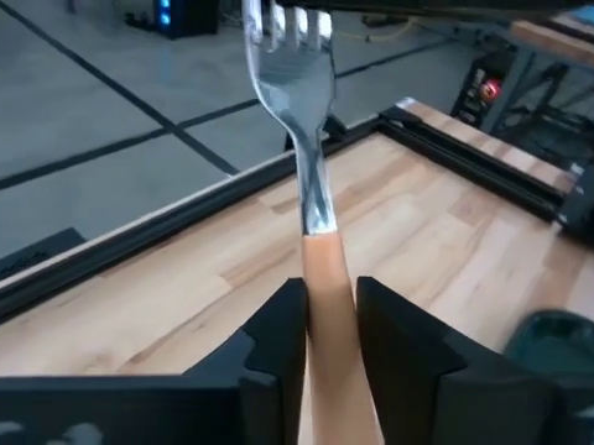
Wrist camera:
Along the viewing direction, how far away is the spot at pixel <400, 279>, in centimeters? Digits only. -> 44.0
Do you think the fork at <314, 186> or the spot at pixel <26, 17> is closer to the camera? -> fork at <314, 186>
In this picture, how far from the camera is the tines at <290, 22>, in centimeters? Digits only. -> 11.2
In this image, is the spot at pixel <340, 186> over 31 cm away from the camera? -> Yes
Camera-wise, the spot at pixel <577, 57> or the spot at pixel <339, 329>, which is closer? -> spot at pixel <339, 329>
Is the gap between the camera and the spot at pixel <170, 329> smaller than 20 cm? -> No
